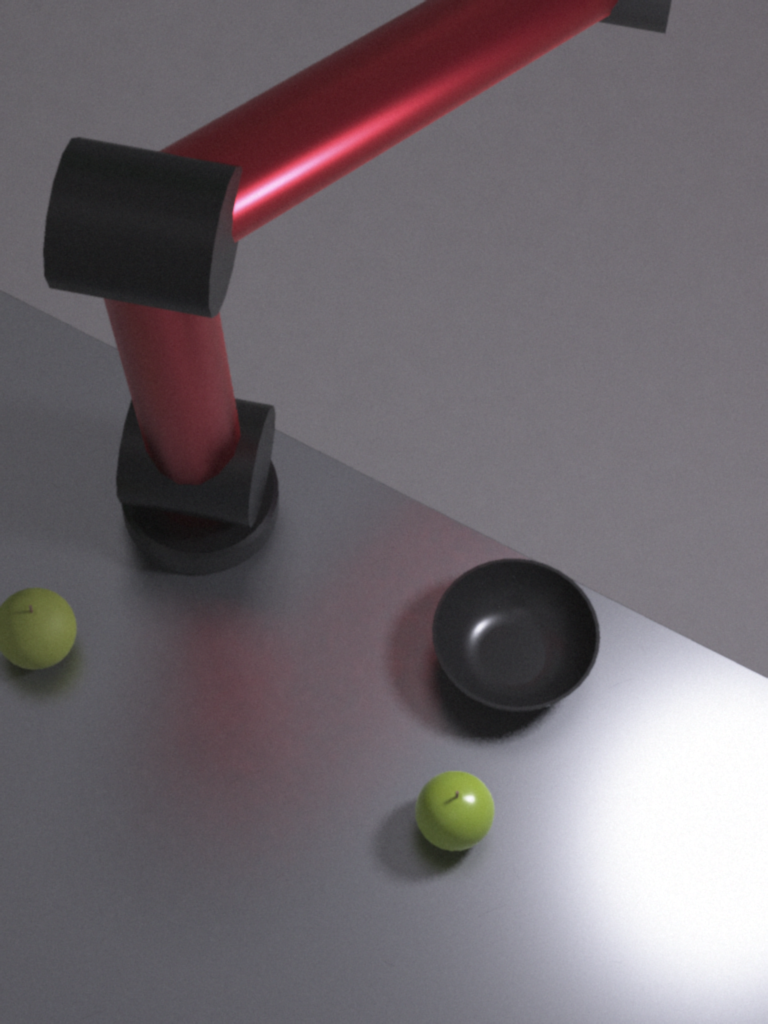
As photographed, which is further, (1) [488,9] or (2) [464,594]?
(2) [464,594]

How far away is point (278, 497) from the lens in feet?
6.99

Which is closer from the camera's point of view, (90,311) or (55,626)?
(55,626)

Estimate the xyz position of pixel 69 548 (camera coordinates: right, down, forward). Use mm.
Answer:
(-268, 31, 2132)

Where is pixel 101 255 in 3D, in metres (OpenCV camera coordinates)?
(-0.183, -0.166, 1.619)

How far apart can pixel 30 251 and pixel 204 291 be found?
156.9 centimetres

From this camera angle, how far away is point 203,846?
200.8 centimetres

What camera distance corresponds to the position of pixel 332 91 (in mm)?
1723

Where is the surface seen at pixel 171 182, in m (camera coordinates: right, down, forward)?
(-0.137, -0.213, 1.617)

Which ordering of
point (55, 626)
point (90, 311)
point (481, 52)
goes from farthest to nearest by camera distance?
point (90, 311) > point (55, 626) > point (481, 52)

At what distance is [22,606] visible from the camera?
80.18 inches

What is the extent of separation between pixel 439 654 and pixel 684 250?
4.134 ft

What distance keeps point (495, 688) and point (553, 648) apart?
6.2cm

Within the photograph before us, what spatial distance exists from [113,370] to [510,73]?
1.743 feet

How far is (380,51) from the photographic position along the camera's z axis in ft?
5.77

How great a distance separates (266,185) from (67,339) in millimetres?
592

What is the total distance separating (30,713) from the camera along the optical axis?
205.9 cm

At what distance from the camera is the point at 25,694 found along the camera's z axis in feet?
6.78

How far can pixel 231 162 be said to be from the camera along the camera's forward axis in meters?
1.66

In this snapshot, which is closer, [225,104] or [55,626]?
[55,626]

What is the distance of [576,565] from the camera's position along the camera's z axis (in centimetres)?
295.6

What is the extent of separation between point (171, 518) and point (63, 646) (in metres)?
0.15

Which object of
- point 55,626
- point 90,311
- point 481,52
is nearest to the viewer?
point 481,52
